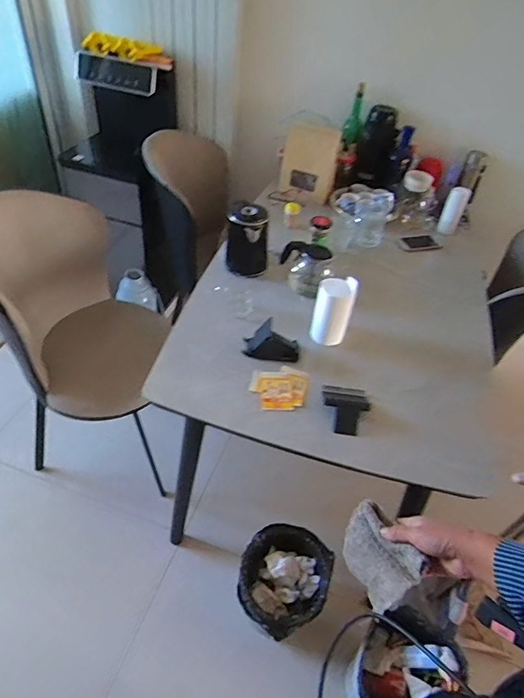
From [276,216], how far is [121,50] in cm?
77.8

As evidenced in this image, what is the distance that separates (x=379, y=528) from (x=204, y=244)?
149.7cm

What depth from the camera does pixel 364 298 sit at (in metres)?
1.495

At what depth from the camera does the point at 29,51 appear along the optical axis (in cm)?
171.0

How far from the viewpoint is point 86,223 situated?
4.458 feet

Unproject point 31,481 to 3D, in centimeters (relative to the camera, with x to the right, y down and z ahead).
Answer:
(-77.7, 44.8, 153.1)

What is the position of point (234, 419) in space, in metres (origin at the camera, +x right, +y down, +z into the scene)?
(-0.057, 0.144, 0.922)

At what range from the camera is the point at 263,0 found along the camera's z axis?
1413mm

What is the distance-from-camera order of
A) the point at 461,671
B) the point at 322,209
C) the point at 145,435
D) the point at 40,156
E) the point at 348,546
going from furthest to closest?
1. the point at 40,156
2. the point at 322,209
3. the point at 145,435
4. the point at 461,671
5. the point at 348,546

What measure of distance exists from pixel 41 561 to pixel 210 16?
1843 millimetres

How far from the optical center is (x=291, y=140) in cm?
160.4

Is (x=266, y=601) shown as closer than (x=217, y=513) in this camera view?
Yes

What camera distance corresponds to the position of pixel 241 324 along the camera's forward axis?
1.140 metres

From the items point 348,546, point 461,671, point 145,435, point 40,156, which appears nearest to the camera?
point 348,546

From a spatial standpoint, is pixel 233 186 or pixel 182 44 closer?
pixel 182 44

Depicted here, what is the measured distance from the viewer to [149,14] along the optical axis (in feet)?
5.211

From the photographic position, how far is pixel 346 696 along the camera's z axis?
1137 mm

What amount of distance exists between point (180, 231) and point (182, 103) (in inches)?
22.04

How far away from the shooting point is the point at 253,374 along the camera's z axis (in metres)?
1.020

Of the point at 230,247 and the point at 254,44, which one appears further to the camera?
the point at 254,44

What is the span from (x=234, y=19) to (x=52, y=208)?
34.53 inches

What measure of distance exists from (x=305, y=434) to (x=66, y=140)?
179.4 cm

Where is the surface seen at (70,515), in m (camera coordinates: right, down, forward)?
(-0.624, 0.541, 1.475)
